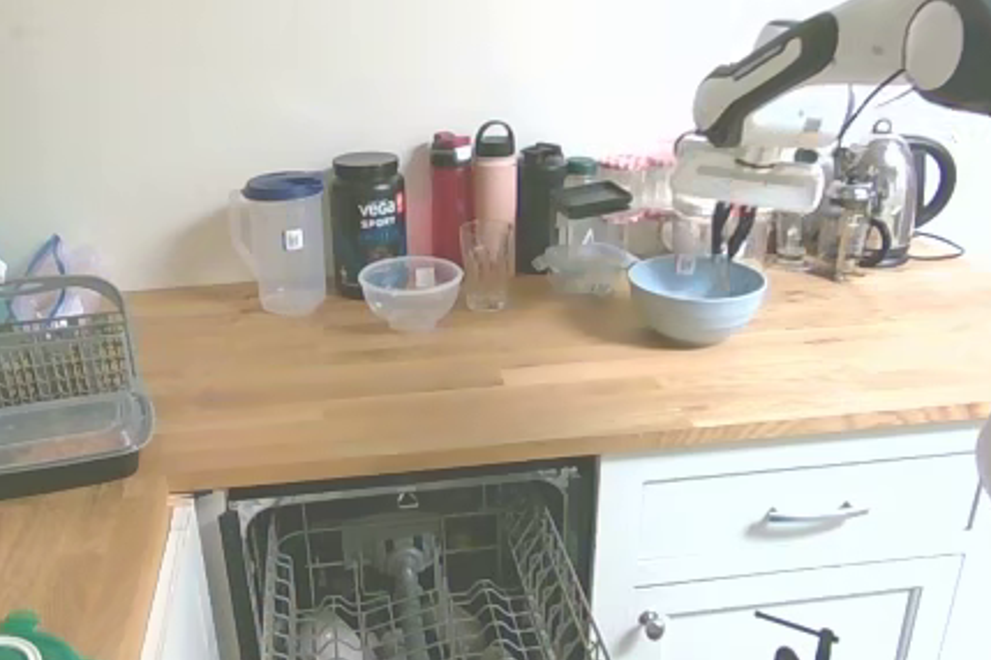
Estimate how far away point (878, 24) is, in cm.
86.6
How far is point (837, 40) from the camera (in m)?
0.901
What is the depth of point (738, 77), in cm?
103.9
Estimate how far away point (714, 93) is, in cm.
107.7
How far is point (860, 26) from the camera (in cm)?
88.5
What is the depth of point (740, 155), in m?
1.212
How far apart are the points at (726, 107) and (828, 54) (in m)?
0.158
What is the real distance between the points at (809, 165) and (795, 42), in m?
0.302
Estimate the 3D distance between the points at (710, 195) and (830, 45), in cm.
38.1
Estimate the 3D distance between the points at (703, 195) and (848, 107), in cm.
23.9
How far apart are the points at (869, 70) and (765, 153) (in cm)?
30.2
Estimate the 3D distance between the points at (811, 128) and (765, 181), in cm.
17.6
